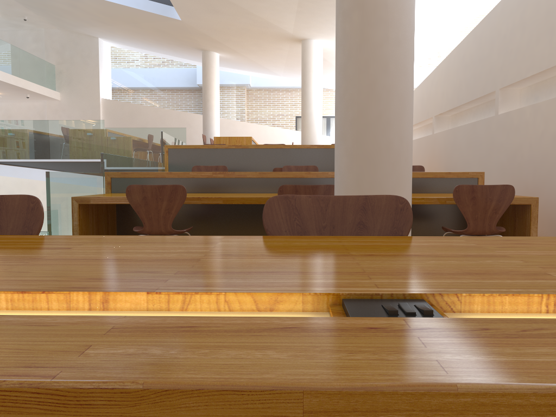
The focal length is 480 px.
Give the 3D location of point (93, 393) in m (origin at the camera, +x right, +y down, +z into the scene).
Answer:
(-0.12, 0.12, 0.30)

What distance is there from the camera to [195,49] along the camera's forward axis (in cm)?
1205

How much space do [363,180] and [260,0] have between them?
5860 millimetres

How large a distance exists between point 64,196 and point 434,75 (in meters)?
5.75

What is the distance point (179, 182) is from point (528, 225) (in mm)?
2679

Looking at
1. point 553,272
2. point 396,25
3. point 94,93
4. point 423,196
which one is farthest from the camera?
point 94,93

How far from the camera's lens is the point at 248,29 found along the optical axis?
9.33 m

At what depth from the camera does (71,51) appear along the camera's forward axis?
13.6m

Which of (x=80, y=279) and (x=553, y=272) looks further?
(x=553, y=272)

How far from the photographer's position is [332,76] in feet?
41.5

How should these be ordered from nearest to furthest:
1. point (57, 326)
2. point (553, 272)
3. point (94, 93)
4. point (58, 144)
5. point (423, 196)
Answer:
point (57, 326), point (553, 272), point (423, 196), point (58, 144), point (94, 93)

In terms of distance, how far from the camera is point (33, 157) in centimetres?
949

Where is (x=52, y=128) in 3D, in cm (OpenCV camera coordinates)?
(-441, -157, 944)

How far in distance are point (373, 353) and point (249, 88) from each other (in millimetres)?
14106

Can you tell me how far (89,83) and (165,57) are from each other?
2251 millimetres

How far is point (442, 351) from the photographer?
36 centimetres

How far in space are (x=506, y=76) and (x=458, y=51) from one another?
1.51 metres

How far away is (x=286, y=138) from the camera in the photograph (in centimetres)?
1379

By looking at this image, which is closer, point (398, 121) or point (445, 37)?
point (398, 121)

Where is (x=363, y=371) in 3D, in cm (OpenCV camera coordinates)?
(6, 11, 32)

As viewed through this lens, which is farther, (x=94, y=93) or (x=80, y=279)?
(x=94, y=93)

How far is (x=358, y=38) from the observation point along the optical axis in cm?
249

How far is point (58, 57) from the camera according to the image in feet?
44.8
